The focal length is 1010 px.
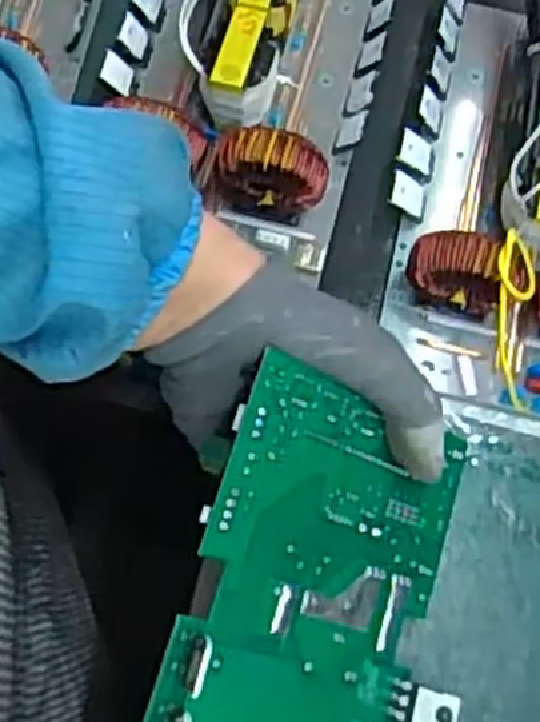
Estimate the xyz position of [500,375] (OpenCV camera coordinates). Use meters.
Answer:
(0.108, 0.006, 0.475)

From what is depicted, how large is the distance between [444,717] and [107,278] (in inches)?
8.81

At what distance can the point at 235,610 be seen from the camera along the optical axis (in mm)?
373

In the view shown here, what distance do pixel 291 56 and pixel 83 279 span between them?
0.247 meters

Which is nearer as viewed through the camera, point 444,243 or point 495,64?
point 444,243

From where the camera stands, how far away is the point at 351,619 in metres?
0.412

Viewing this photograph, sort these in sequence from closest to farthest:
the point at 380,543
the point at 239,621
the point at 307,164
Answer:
the point at 239,621, the point at 380,543, the point at 307,164

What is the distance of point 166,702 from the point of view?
35.6 cm

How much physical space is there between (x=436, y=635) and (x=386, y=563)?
0.170 ft

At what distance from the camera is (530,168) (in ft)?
1.468

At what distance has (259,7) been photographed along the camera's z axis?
1.542ft

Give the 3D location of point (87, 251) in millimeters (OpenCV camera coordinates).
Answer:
(-59, -36, 327)

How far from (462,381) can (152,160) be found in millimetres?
206

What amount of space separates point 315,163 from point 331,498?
0.158m

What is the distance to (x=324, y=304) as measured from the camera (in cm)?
39.3

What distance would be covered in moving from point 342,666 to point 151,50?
0.312 m

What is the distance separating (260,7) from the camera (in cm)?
47.0

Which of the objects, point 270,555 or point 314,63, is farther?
point 314,63

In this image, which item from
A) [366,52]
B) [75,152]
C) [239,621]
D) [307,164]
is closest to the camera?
[75,152]

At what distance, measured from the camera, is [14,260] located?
348 mm

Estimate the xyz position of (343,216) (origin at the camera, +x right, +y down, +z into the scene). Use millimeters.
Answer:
(36, -71, 495)

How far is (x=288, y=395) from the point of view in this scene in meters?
0.381

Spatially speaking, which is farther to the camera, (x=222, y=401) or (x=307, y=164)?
(x=307, y=164)
